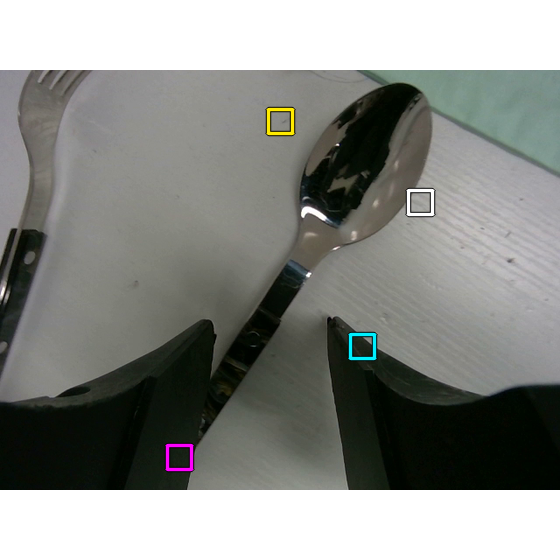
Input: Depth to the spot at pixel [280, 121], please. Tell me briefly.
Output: Estimated at 150 mm.
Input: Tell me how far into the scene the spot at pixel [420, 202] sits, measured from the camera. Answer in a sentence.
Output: It's 146 mm away.
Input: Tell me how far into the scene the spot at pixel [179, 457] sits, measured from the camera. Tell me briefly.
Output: 103 mm.
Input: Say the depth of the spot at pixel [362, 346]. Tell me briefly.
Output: Depth: 109 mm.
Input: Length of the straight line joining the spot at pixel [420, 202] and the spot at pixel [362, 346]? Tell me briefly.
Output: roughly 74 mm
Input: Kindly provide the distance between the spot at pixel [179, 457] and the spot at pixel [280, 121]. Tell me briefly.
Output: Roughly 134 mm.
